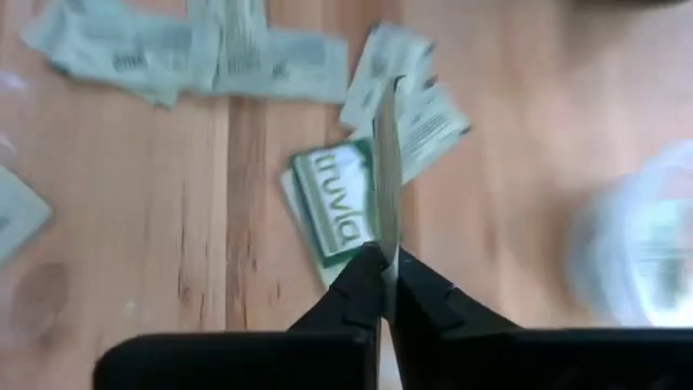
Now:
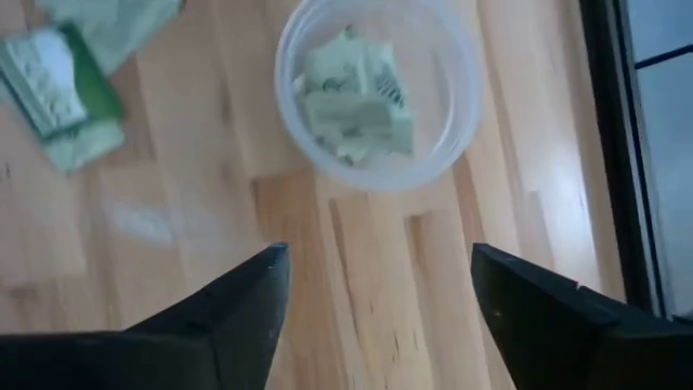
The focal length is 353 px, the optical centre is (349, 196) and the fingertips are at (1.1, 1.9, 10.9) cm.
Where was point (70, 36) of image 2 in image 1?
[366, 156]
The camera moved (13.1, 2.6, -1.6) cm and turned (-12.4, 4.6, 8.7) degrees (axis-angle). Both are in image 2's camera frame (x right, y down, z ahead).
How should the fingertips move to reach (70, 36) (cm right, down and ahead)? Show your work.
Match in image 1: (366, 156)
Lens distortion: small
Without the rotation = (366, 156) rotated by (12.4, -4.6, -8.7) degrees = (325, 76)
Disparity in x = 325 - 70 = 255 px
Pixels from centre = 325 - 349 = -24 px
Depth = (focal length × move right - pixels from centre × move ahead) / disparity = (353 × 13.1 - (-24) × (-1.6)) / 255 = (4624.3 - 38.4) / 255 = 4585.9 / 255 = 18.0 cm
Right of the camera ≈ -14.4 cm
Down from the camera ≈ -8.3 cm
Offset = (right, down, depth) - fingertips = (-14.4, -8.3, 18.0) - (1.1, 1.9, 10.9) = (-15.5, -10.2, 7.1) cm
Between the fingers? no
